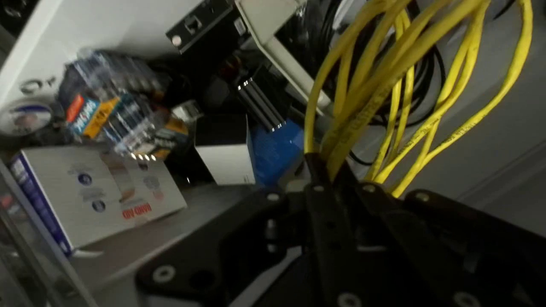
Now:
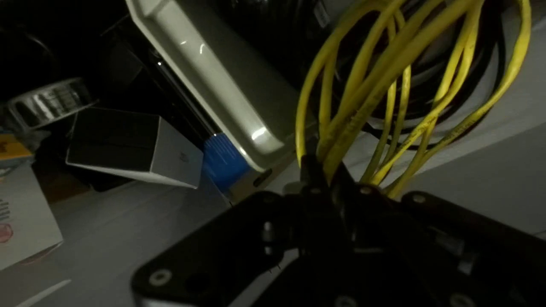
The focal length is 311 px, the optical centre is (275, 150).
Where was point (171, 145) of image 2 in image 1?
[249, 135]
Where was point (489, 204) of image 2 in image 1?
[461, 163]
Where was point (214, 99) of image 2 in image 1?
[294, 79]
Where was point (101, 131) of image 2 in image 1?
[212, 127]
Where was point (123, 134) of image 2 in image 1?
[226, 126]
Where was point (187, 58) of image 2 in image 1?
[280, 61]
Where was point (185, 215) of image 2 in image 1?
hidden
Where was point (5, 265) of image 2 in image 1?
[161, 214]
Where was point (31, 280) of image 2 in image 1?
[171, 231]
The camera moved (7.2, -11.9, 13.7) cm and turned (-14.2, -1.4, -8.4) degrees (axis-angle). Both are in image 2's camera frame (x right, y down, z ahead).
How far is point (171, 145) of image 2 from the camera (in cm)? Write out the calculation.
Match in image 1: (249, 135)
Lens distortion: small
Corrected for the turn = (249, 135) rotated by (14.2, 1.4, 8.4) degrees = (264, 52)
Shift in x = 264 - 171 = 93 px
Pixels from centre = 264 - 275 = -11 px
Depth = (focal length * move right - pixels from centre * move ahead) / shift = (311 * 7.2 - (-11) * 13.7) / 93 = (2239.2 - (-150.7)) / 93 = 2389.9 / 93 = 25.7 cm
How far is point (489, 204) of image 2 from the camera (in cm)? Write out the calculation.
Match in image 1: (461, 163)
Lens distortion: small
Corrected for the turn = (461, 163) rotated by (14.2, 1.4, 8.4) degrees = (475, 114)
Shift in y = 114 - 204 = -90 px
Pixels from centre = 114 - 150 = -36 px
Depth = (focal length * move down - pixels from centre * move ahead) / shift = (311 * (-11.9) - (-36) * 13.7) / (-90) = (-3700.9 - (-493.2)) / (-90) = -3207.7 / (-90) = 35.6 cm
